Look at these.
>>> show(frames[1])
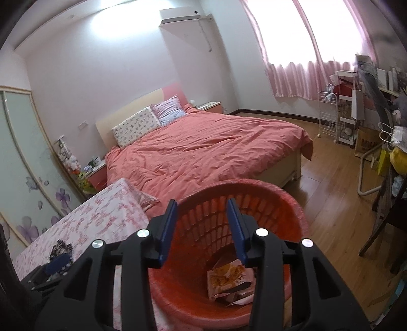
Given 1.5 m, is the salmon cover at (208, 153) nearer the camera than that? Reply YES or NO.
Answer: YES.
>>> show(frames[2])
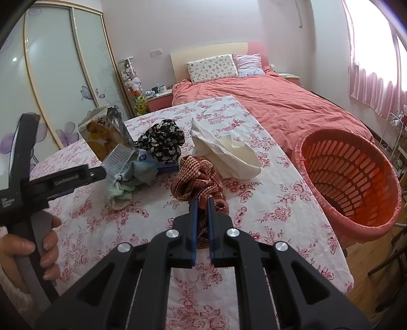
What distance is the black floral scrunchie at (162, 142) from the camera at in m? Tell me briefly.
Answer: Somewhere near 0.22 m.
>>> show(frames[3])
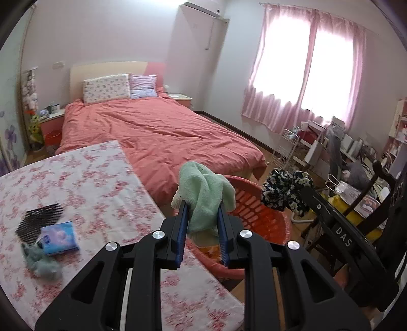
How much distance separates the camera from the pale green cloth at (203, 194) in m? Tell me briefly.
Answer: Somewhere near 0.11 m.
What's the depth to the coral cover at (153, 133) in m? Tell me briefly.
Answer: About 1.15 m.
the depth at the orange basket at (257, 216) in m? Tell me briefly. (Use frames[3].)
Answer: I'd say 0.44 m.
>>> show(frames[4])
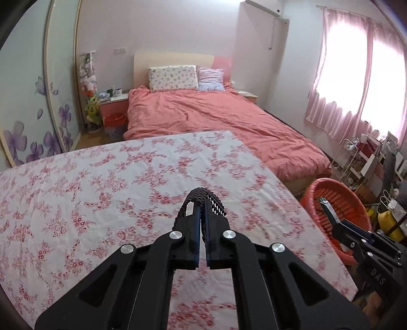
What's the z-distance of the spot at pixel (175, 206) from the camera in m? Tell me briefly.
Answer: 0.25 m or so.
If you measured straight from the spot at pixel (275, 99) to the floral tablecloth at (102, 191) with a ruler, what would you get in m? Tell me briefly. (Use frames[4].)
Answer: The distance is about 3.32 m.
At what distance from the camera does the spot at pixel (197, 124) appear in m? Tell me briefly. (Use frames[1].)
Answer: 1.64 m from the camera.
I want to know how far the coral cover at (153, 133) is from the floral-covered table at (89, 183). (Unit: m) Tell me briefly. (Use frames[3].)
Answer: roughly 0.92 m
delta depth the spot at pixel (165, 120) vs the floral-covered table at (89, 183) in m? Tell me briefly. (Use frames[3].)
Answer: The spot at pixel (165, 120) sits 1.12 m further back.
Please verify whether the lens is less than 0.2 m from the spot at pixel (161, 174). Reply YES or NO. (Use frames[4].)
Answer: NO.
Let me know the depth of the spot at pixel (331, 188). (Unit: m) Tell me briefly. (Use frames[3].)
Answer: 0.81 m or so.
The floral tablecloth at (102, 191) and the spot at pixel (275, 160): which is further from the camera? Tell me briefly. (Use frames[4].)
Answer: The spot at pixel (275, 160), by depth.
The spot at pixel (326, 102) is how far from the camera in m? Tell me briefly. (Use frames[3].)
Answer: That's 1.50 m.
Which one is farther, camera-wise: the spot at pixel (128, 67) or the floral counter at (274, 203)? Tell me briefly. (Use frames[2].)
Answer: That's the spot at pixel (128, 67).
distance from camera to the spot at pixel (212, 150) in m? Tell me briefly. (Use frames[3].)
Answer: Estimated at 1.06 m.
